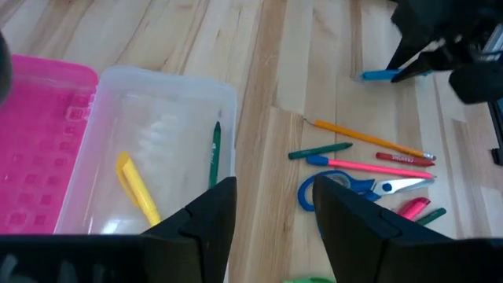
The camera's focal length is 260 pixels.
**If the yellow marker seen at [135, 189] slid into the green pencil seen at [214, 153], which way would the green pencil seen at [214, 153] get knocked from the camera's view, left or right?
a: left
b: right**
b

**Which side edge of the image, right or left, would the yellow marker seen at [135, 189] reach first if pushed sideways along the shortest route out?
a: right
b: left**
b

